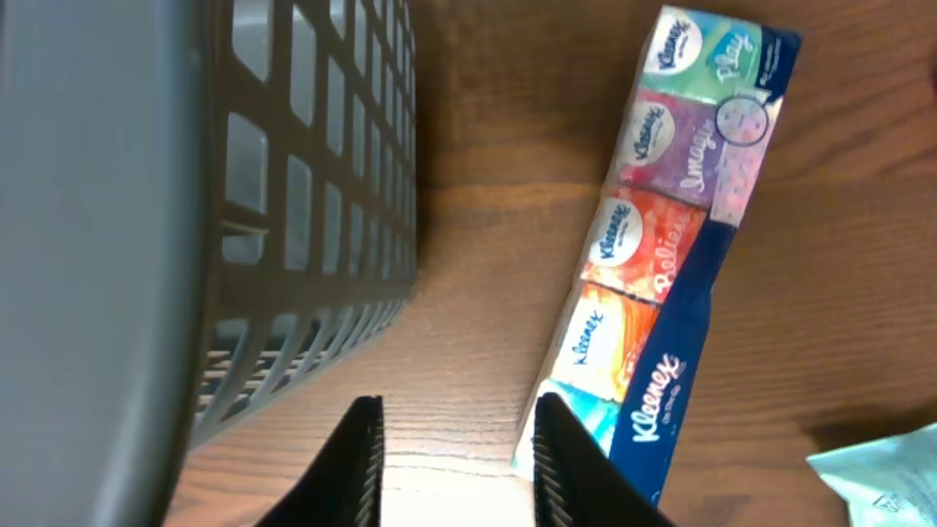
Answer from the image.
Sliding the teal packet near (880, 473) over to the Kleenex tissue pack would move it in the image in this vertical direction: up.
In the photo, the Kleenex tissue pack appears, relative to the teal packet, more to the left.
